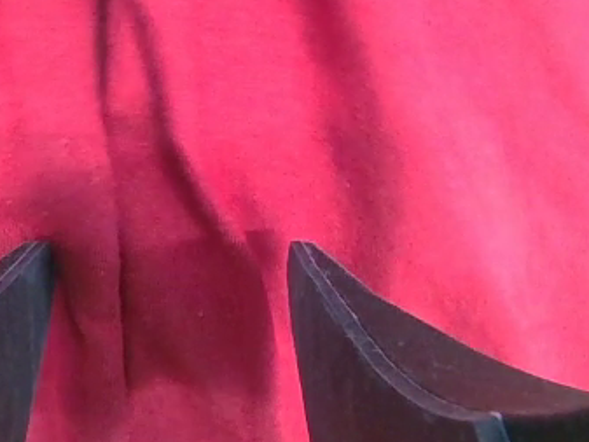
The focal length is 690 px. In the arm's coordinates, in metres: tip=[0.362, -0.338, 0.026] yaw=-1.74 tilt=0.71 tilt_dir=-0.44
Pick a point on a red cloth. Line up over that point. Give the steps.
Red cloth: pixel (173, 13)
Spot straight below the gripper: (162, 254)
Offset right in the picture ≈ 0.005 m
Offset up in the picture ≈ 0.053 m
Picture right, in the arm's axes = (cos(yaw), sin(yaw)) = (cos(-1.74), sin(-1.74)) = (-0.168, -0.986)
Picture up, in the arm's axes = (-sin(yaw), cos(yaw)) = (0.986, -0.168)
Move = offset right × picture right + offset up × picture up = 0.005 × (-0.168, -0.986) + 0.053 × (0.986, -0.168) = (0.051, -0.014) m
New position = tip + move = (0.362, -0.338) + (0.051, -0.014) = (0.413, -0.352) m
Length of the move = √(0.051² + (-0.014)²) = 0.053 m
Lined up before moving (within 0.02 m)? 0.053 ≥ 0.02, so no
